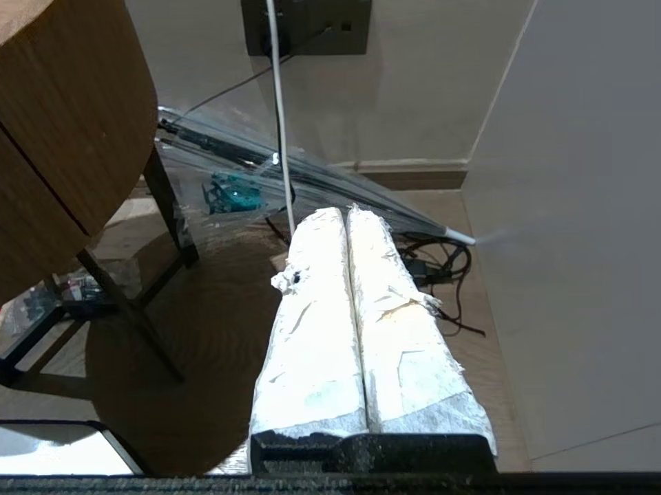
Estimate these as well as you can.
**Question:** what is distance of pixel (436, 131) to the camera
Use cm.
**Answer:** Roughly 80.8 centimetres.

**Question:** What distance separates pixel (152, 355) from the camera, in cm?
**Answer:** Roughly 75.1 centimetres.

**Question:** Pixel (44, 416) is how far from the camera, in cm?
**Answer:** Roughly 69.1 centimetres.

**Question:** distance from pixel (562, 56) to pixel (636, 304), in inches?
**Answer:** Roughly 12.1 inches.

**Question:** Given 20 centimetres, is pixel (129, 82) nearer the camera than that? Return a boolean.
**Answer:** False

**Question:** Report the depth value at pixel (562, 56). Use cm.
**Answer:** Roughly 55.0 centimetres.

